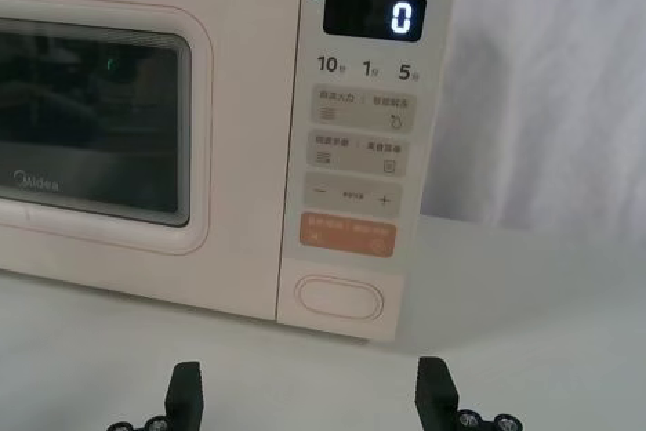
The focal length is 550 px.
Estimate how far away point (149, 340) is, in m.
0.366
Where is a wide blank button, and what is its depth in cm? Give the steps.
Position in the image: (340, 297)
Edges: (296, 291), (383, 305)
Size in the image = √((383 - 296)² + (305 - 291)²) = 88 px
Actual size ≈ 5.8 cm
Depth = focal length × actual size / size in the image = 550 × 5.8 / 88 = 36.2 cm
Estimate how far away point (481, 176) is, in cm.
65.9
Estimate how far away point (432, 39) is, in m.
0.287
